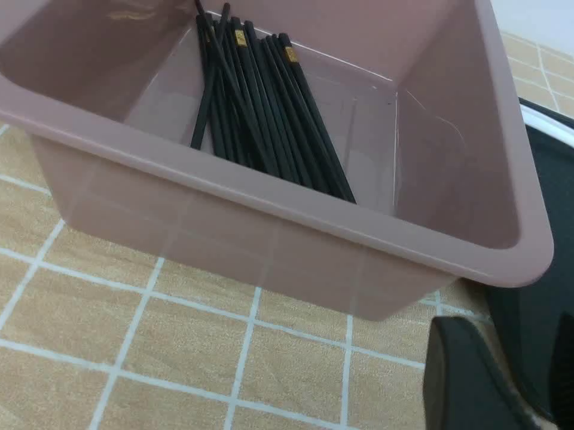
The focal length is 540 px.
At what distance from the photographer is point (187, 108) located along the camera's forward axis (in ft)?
1.080

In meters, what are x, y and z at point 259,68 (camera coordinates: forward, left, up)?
(0.371, 0.019, 0.100)

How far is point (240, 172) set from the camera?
17.2cm

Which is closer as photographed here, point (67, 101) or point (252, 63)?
point (67, 101)

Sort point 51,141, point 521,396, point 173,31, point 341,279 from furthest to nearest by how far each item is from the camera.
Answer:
1. point 173,31
2. point 521,396
3. point 341,279
4. point 51,141

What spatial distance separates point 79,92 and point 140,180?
0.093 metres

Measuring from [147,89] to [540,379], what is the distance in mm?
270

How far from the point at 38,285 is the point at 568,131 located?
0.392 m

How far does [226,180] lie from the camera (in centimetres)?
16.9

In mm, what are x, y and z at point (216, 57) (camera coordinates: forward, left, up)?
(358, 46, 104)

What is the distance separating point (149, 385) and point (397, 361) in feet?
0.369

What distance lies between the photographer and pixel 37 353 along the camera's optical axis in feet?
0.667

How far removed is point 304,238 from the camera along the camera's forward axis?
19.5 cm

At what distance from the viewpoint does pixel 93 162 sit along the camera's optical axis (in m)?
0.185

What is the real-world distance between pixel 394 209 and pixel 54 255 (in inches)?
7.50

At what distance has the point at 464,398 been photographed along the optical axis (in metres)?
0.083

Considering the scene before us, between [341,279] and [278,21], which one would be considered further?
[278,21]

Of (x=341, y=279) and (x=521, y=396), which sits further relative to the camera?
(x=521, y=396)

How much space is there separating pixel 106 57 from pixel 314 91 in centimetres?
15.6

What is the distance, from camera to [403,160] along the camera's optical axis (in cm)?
35.0

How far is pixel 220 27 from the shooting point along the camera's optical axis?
385mm

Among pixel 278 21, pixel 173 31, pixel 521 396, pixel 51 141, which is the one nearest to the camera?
pixel 51 141

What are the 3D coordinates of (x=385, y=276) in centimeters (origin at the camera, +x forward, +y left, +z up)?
(20.9, -3.8, -2.4)
